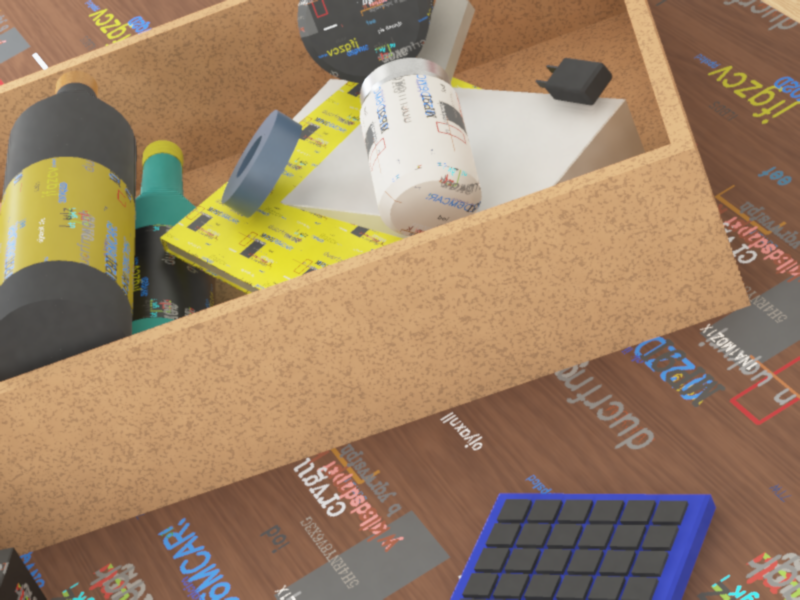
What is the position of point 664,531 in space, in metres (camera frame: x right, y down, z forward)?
(0.142, 0.124, 1.245)

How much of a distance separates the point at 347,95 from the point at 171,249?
0.171 meters

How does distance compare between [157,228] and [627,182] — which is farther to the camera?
[157,228]

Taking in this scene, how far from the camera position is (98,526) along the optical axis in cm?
145.9

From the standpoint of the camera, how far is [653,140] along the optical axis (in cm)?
156.9

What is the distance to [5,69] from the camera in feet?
6.678

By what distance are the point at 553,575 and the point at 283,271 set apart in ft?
1.082

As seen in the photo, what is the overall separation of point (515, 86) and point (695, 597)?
0.568m

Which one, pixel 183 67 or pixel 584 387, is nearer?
pixel 584 387

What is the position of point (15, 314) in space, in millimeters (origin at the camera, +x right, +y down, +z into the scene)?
(-231, 9, 1390)

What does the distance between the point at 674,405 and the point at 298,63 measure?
1.639 ft

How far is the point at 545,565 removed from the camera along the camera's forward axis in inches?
49.53

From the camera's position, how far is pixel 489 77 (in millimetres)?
1714

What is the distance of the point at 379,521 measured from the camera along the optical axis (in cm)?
136.6

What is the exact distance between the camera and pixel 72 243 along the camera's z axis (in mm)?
1434

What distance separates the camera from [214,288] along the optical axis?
1.567m

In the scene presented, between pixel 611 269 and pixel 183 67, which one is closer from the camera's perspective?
pixel 611 269
